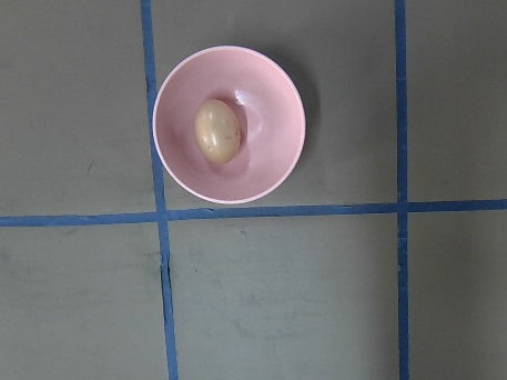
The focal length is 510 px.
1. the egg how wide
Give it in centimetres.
4.1
